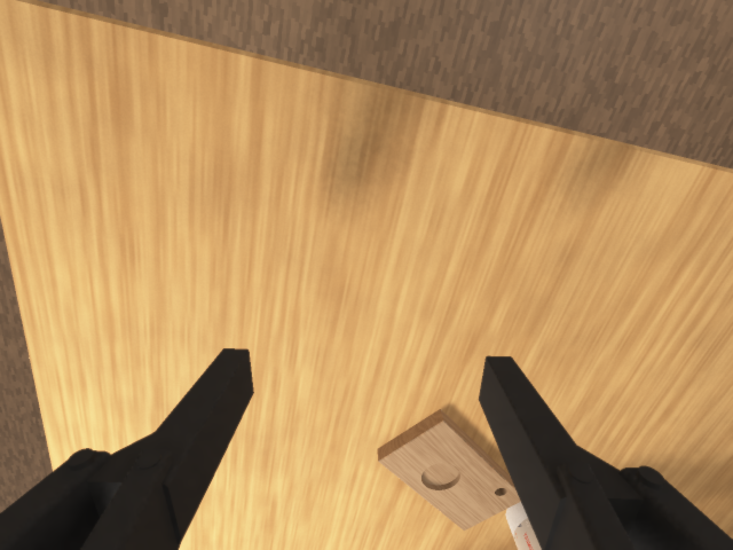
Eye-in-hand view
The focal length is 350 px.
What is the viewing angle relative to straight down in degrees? Around 23°
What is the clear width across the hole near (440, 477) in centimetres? Around 3 centimetres
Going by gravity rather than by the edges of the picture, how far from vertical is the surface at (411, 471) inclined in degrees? Around 90°
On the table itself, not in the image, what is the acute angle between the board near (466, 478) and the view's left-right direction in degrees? Around 49°
